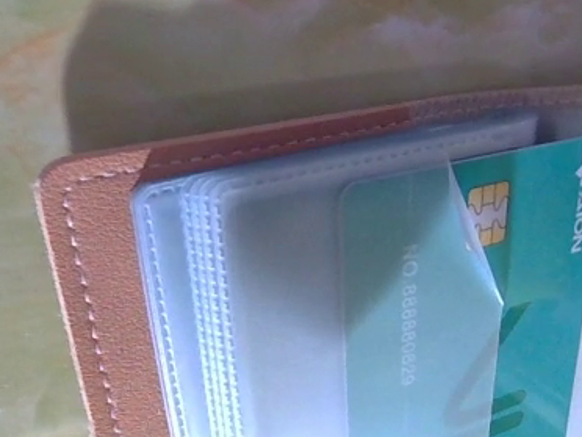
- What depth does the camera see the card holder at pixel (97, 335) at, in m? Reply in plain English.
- Roughly 0.090 m.
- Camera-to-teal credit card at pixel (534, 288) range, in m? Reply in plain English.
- 0.111 m.
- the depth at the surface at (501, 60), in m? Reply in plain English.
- The camera is 0.110 m from the surface at (501, 60).
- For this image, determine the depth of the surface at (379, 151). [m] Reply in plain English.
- Around 0.090 m.
